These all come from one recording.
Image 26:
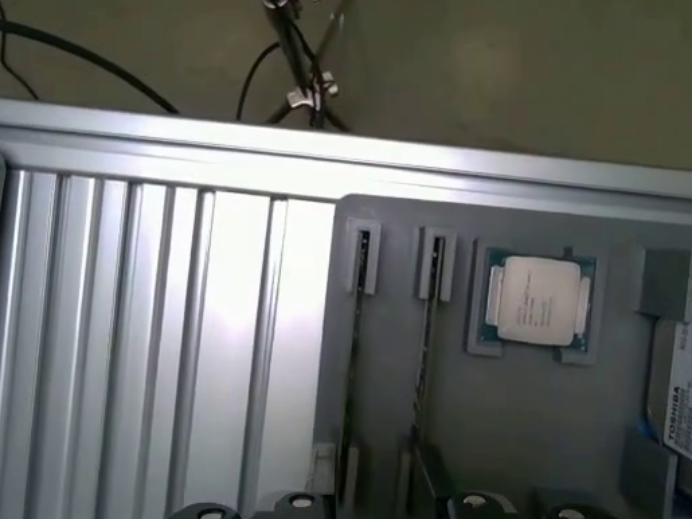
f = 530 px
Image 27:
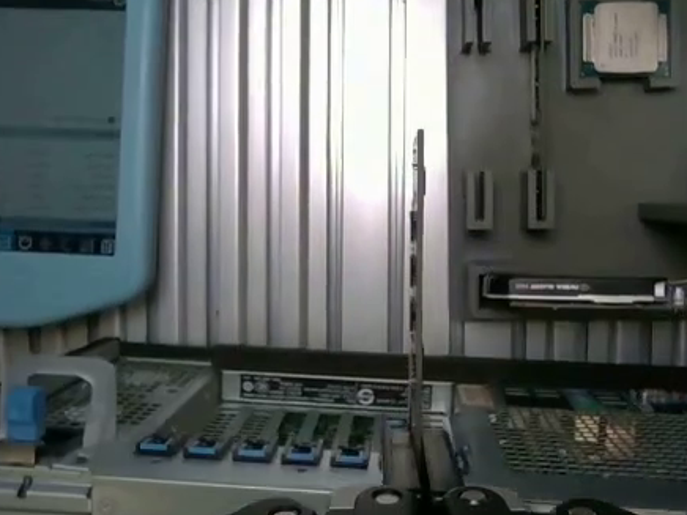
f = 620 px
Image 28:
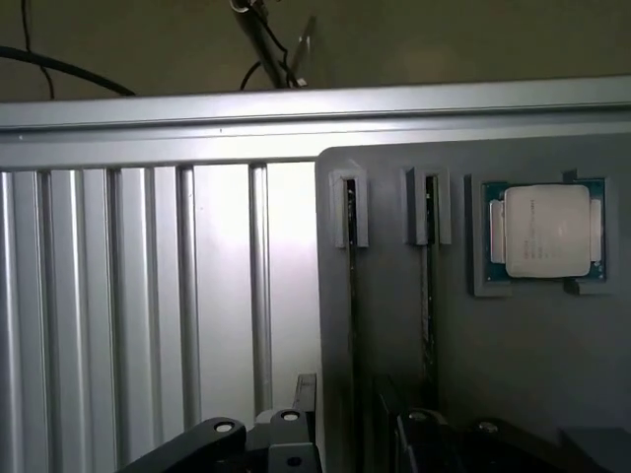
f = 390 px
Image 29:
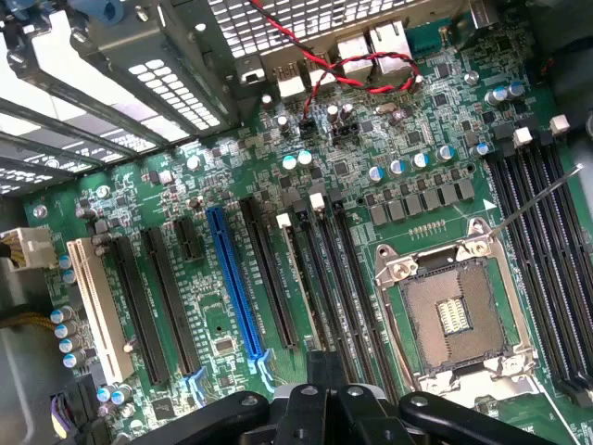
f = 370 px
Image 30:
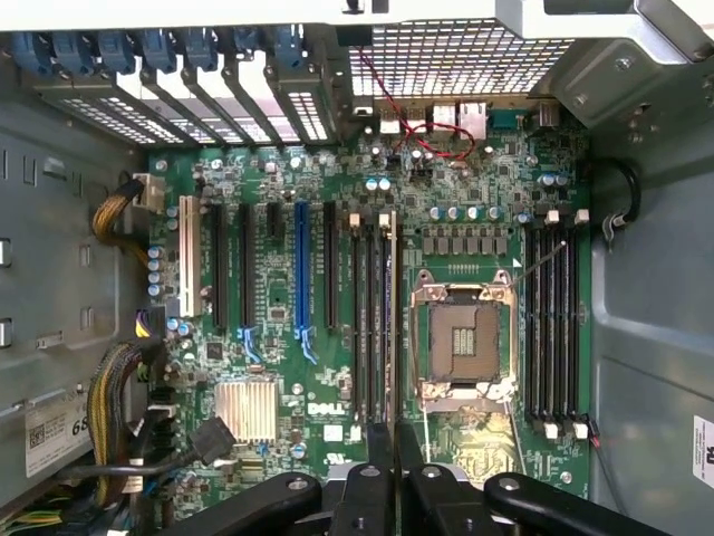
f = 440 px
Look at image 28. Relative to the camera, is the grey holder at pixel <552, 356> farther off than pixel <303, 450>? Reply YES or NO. YES
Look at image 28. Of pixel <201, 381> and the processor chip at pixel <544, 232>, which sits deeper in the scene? Pixel <201, 381> is the more distant one.
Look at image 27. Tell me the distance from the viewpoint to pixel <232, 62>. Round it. Its depth is about 16 inches.
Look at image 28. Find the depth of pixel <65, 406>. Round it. It's 8 inches away.
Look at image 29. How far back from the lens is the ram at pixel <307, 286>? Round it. Somewhere near 8 inches.
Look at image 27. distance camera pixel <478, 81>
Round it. About 15 inches.
